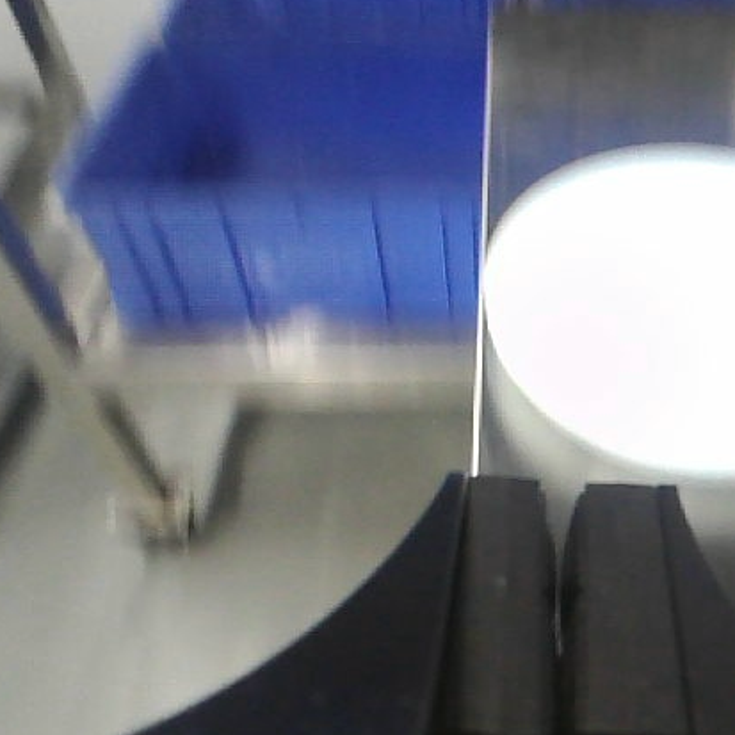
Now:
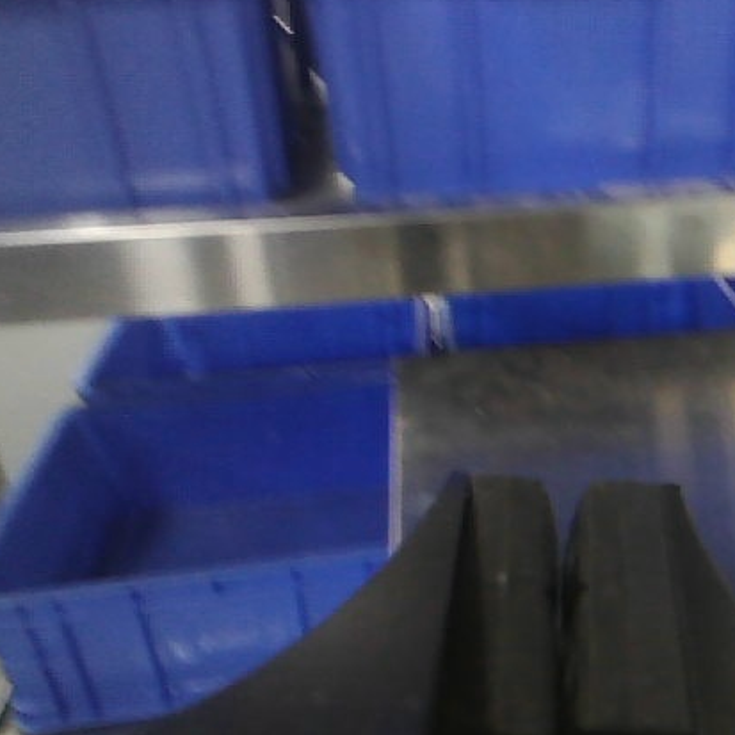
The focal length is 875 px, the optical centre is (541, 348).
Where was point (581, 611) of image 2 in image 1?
on the gripper
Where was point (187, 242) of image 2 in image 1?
out of view
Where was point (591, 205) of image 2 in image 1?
out of view
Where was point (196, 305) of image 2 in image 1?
out of view
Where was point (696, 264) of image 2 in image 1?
out of view
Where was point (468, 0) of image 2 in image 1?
out of view
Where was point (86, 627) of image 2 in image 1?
[178, 237]
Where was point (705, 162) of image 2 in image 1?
out of view
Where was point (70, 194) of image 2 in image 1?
out of view
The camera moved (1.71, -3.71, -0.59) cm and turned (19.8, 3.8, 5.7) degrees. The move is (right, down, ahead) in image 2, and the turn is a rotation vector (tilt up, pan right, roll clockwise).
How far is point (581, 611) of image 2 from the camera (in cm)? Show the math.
Match in image 1: it moves with the camera, so can't triangulate
Depth by eye ≈ 9.0 cm
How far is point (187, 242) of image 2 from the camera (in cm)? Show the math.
Match in image 1: out of view, so can't triangulate
Depth by eye ≈ 55.6 cm
